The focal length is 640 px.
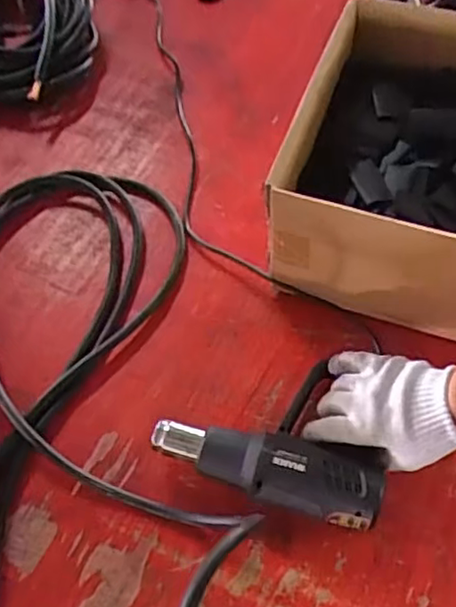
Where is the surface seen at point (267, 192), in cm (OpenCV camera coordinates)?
(3.9, -10.8, 64.8)

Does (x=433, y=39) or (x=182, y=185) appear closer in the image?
(x=433, y=39)

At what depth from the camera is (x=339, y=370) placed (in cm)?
66.8

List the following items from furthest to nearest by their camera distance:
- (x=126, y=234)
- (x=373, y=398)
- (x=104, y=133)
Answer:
1. (x=104, y=133)
2. (x=126, y=234)
3. (x=373, y=398)

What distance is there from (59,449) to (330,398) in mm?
295

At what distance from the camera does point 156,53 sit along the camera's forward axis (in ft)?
3.203

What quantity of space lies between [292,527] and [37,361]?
348 millimetres

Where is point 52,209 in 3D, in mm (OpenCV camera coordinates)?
(-227, -120, 857)

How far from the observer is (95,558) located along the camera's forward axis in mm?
629

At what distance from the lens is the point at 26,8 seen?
98.7cm

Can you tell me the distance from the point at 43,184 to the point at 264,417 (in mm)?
412

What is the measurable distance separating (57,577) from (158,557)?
0.102 m

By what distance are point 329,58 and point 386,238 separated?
0.206 metres

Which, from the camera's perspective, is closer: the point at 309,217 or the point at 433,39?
the point at 309,217

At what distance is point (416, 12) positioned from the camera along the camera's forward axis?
2.480 ft

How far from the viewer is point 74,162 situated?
918 millimetres

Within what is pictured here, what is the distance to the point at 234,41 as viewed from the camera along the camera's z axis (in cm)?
99.0

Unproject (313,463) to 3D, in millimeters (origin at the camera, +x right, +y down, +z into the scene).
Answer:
(84, 156, 611)

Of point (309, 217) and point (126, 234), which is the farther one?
point (126, 234)

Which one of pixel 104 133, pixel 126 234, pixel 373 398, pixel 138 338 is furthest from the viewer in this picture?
pixel 104 133

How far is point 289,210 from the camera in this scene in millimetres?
648

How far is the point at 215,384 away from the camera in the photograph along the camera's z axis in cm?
72.1

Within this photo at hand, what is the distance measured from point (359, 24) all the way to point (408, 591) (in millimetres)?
610
